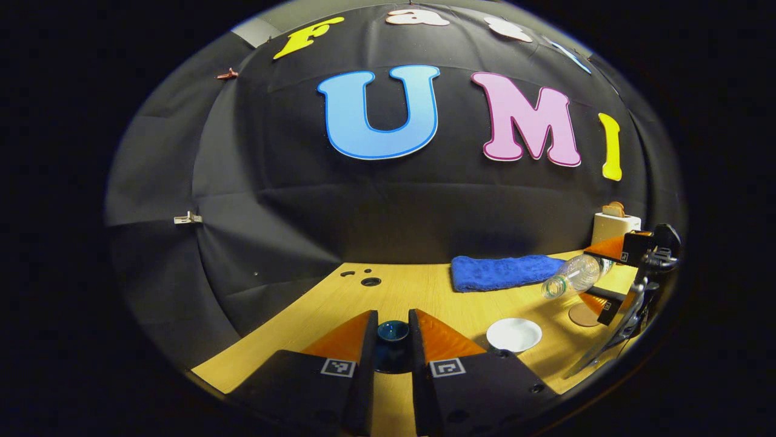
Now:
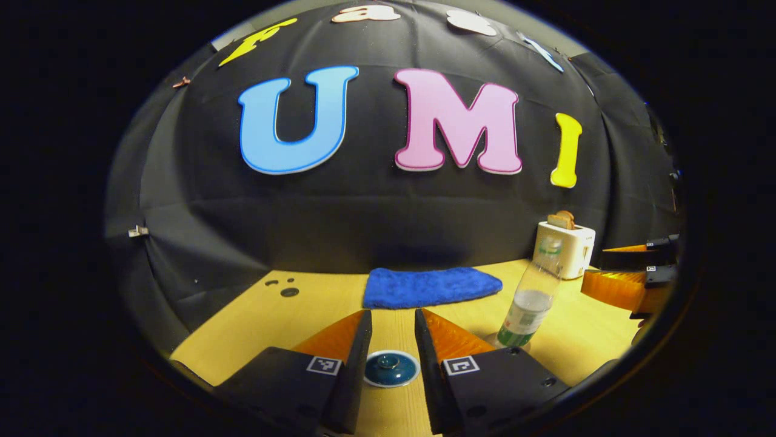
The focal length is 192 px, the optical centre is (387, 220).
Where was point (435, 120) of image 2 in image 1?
[512, 118]
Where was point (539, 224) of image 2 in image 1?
[596, 215]
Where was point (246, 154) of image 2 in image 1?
[335, 141]
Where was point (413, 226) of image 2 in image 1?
[498, 213]
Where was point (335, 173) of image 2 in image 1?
[429, 161]
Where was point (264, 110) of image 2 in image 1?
[351, 99]
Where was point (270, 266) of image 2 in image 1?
[342, 258]
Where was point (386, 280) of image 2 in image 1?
[470, 266]
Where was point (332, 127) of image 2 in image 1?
[425, 119]
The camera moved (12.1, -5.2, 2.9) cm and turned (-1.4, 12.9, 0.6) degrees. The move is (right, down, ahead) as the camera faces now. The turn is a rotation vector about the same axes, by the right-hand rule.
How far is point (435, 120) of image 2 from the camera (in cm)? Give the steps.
In image 1: (512, 118)
Lens distortion: too large to triangulate
Depth ≈ 37.7 cm
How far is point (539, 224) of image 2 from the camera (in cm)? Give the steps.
In image 1: (596, 215)
Lens distortion: too large to triangulate
Depth ≈ 47.3 cm
